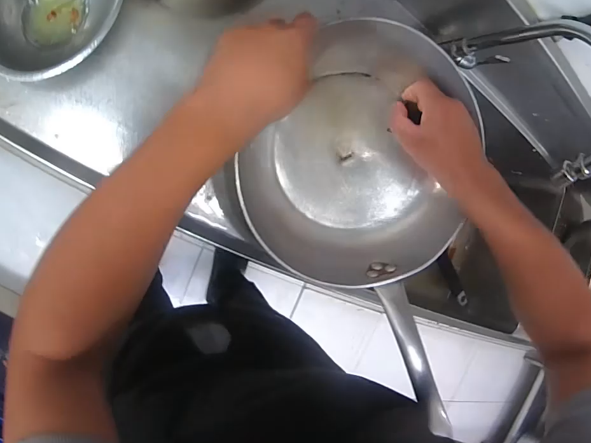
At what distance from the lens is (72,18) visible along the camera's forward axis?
30.4 centimetres

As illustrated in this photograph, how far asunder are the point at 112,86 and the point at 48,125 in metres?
0.077

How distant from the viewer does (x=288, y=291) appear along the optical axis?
1.416m

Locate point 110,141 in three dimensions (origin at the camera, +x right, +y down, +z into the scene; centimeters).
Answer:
(-18.5, -7.3, 35.1)

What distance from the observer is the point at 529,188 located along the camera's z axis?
2.607 feet

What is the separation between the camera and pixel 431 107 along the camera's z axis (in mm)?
383

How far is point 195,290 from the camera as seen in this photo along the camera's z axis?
4.192 feet

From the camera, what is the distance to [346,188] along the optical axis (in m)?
0.464

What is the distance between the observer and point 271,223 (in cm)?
41.7

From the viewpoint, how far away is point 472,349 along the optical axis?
188.6 cm

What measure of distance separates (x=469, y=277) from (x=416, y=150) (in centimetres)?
64.7

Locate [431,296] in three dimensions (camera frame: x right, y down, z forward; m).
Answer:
(0.308, 0.178, 0.853)

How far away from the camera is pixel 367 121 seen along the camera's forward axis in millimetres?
461

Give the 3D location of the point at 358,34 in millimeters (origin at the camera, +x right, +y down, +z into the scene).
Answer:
(68, -213, 408)

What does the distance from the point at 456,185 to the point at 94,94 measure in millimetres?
373

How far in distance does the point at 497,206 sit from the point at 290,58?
0.793 ft

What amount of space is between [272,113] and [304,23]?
0.105m

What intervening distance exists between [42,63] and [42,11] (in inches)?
2.19
